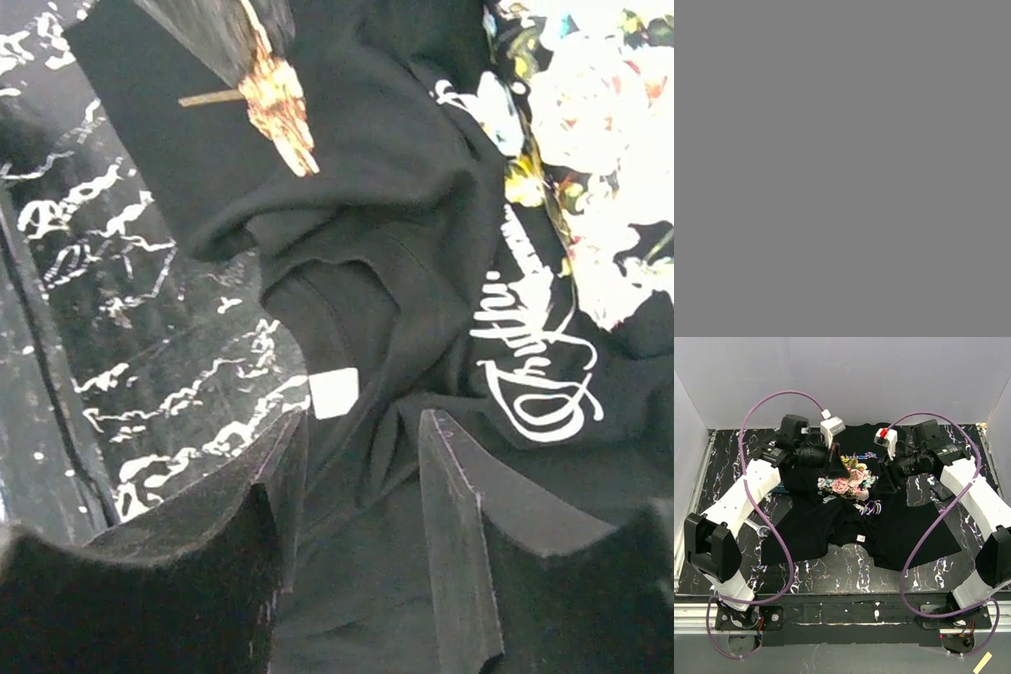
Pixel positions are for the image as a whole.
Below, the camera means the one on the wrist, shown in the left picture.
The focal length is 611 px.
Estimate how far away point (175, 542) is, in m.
0.070
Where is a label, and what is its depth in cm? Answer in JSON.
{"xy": [333, 394], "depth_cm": 36.0}
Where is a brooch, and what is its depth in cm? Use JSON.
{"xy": [277, 96], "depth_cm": 12.0}
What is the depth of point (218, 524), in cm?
7.8
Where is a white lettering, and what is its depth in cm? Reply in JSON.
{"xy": [534, 371], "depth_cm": 32.5}
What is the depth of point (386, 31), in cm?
35.7
